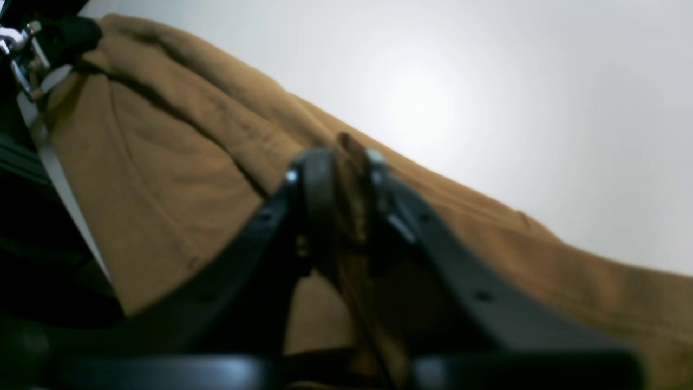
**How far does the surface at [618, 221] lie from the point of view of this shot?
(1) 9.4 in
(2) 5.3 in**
2

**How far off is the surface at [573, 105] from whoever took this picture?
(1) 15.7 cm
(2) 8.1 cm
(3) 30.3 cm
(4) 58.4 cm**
1

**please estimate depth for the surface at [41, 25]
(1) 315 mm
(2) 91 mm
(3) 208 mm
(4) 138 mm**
1

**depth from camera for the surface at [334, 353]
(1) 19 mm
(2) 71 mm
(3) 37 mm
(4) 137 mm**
4

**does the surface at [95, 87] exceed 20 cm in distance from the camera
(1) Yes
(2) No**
1

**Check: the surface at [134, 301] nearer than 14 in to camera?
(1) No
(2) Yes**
2

